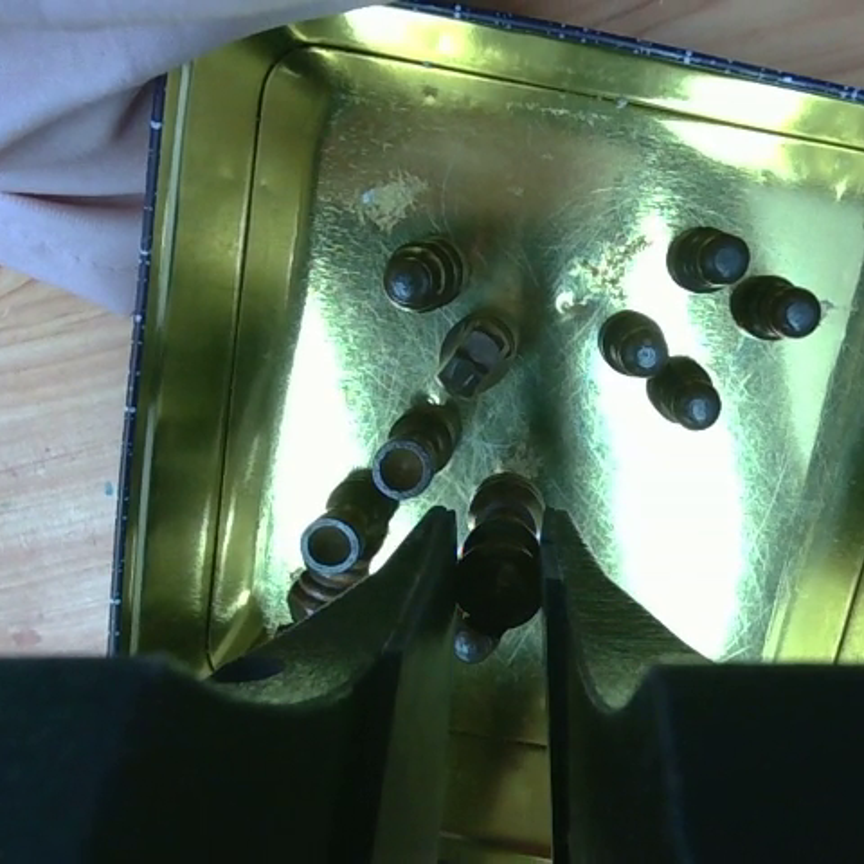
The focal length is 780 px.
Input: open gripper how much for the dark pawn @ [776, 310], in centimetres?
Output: I'd put it at 1.4 cm.
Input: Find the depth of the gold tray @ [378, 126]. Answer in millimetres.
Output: Looks like 184 mm.
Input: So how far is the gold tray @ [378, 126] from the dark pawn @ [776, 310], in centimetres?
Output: Just about 10.2 cm.
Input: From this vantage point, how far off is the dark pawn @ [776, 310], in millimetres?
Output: Approximately 167 mm.
